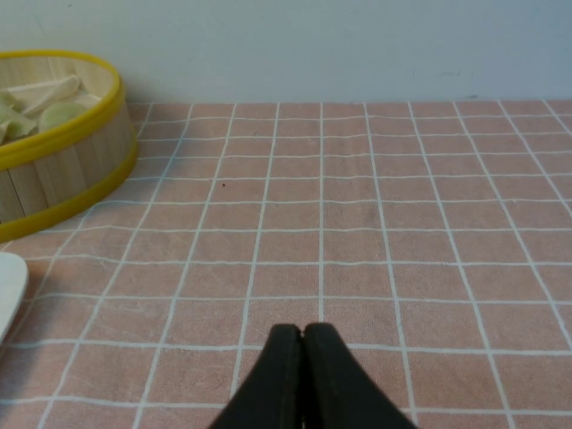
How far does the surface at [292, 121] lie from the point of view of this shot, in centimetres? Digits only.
57.2
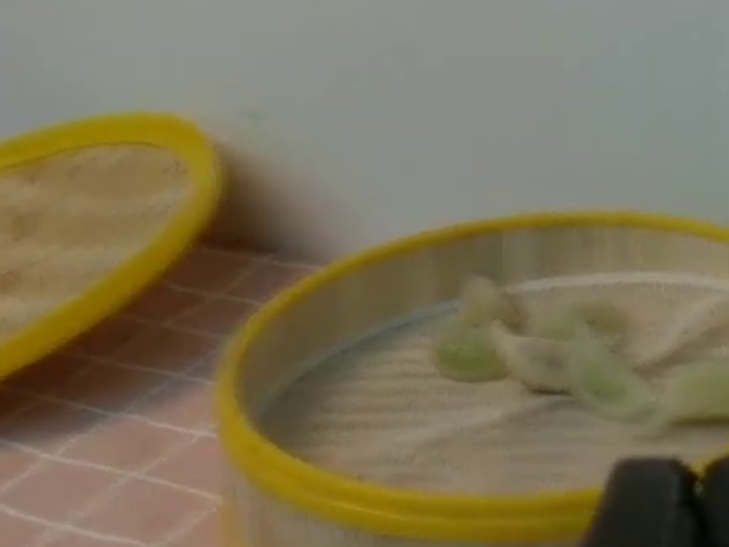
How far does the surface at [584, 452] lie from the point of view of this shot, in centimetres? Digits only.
61.0
